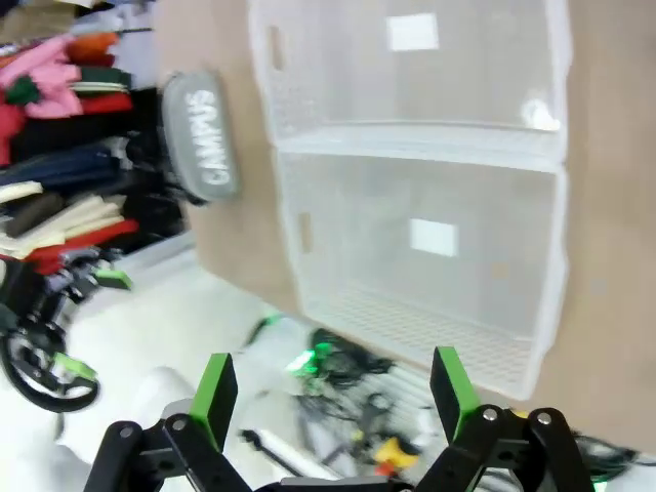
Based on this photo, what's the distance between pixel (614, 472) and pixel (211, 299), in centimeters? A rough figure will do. I'd say 184 cm.
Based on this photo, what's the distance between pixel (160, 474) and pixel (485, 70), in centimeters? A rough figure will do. I'd say 34 cm.
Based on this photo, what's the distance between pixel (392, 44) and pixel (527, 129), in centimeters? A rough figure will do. I'd say 15 cm.
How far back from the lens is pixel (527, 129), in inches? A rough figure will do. Looks like 11 in.
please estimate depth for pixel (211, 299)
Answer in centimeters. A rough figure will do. The camera is 187 cm from pixel (211, 299).
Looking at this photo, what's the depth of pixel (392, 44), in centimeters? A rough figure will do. Somewhere near 32 cm.
